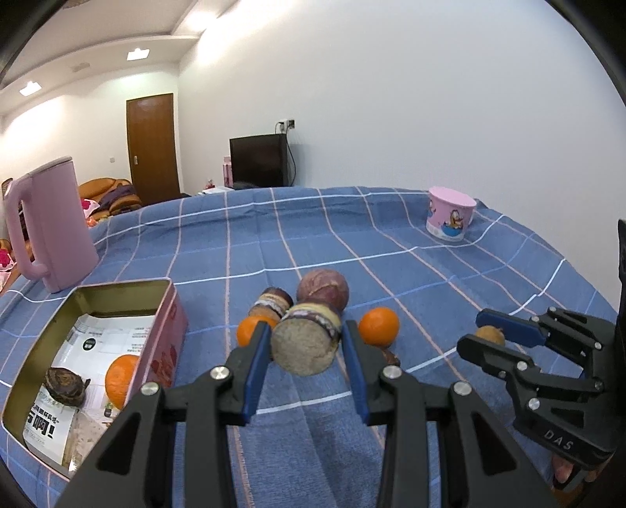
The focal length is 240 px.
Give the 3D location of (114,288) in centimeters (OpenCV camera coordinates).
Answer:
(-20.6, 2.3, 19.5)

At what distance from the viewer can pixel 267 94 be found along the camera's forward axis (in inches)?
62.75

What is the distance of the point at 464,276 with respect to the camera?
0.29 meters

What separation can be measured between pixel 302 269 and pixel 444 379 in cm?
21.4

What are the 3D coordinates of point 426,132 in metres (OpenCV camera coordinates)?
(0.577, -0.650, 0.911)

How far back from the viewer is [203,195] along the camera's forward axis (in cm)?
42.1

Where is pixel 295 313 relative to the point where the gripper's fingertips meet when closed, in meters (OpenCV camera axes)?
(-0.005, -0.012, -0.013)

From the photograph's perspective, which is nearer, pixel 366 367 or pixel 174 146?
pixel 366 367

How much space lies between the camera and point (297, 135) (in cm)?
155.1

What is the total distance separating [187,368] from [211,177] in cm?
320.2

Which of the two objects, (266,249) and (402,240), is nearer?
(266,249)

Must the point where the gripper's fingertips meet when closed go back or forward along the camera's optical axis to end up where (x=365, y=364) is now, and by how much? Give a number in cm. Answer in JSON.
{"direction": "back", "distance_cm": 4.6}

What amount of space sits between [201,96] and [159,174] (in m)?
1.75

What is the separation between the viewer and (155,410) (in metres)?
0.05

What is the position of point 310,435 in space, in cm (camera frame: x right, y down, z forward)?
(0.2, 10.9, 12.7)

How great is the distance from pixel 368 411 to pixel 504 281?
1.165 ft

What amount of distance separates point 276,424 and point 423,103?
1281 millimetres

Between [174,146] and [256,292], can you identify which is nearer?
[256,292]

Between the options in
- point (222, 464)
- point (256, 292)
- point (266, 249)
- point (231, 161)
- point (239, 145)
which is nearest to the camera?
point (222, 464)

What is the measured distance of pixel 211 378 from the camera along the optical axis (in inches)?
2.90

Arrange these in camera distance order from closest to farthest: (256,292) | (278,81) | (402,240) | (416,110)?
(256,292) < (402,240) < (416,110) < (278,81)

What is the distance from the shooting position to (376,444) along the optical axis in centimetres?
11.9

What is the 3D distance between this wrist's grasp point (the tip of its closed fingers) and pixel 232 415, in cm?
7.1

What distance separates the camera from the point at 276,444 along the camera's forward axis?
0.12m

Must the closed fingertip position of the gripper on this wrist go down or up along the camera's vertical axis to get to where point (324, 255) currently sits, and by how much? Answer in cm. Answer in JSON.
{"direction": "up", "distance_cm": 5.2}

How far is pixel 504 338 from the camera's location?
12.3 cm

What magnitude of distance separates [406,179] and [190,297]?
3.870 feet
